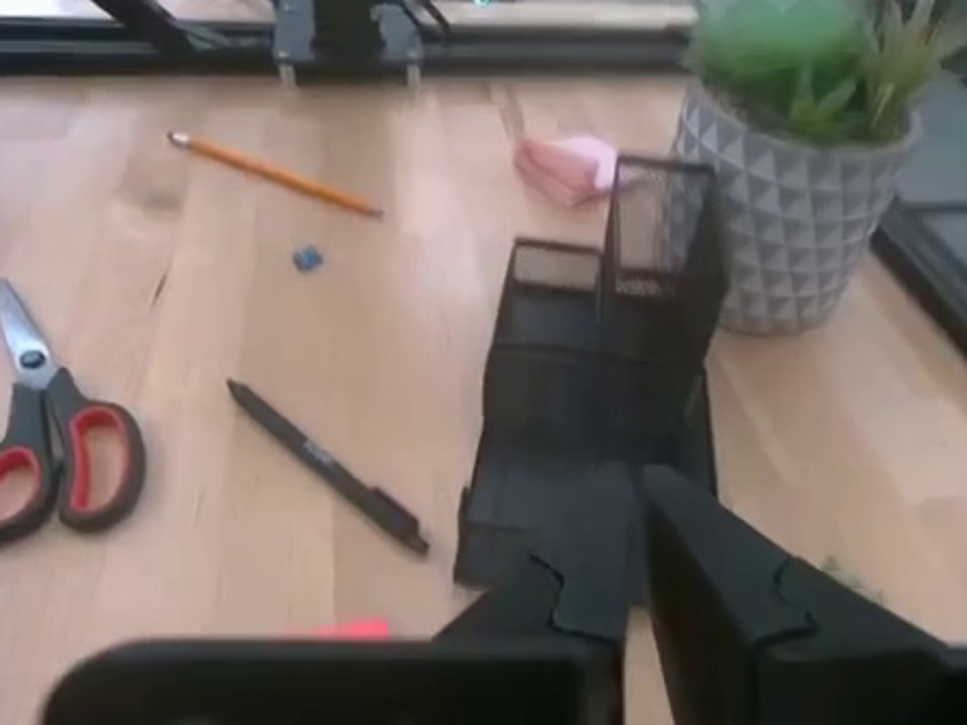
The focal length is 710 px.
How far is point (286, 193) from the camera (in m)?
0.49
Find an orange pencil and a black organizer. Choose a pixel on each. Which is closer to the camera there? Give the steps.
Orange pencil: at (187, 141), depth ≈ 51.4 cm
Black organizer: at (595, 399), depth ≈ 35.2 cm
Comparison: 35.2 < 51.4
Closer to the camera: black organizer
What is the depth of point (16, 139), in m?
0.50
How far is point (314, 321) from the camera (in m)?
0.41
